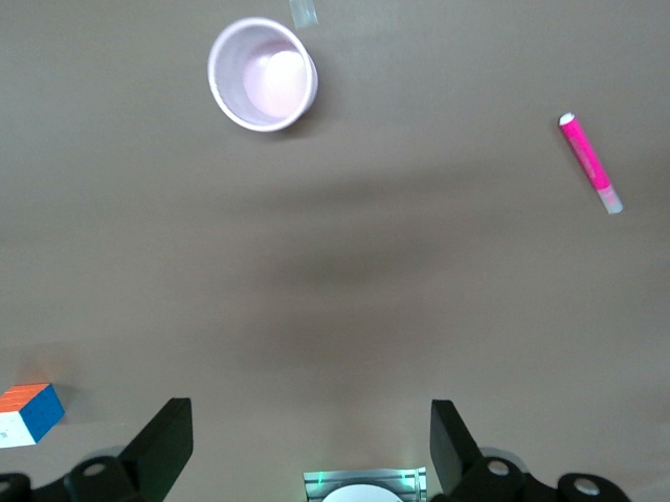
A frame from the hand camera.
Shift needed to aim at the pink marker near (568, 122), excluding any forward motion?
right: 25.8 cm, up: 18.1 cm

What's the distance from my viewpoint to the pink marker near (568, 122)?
~43.3 cm

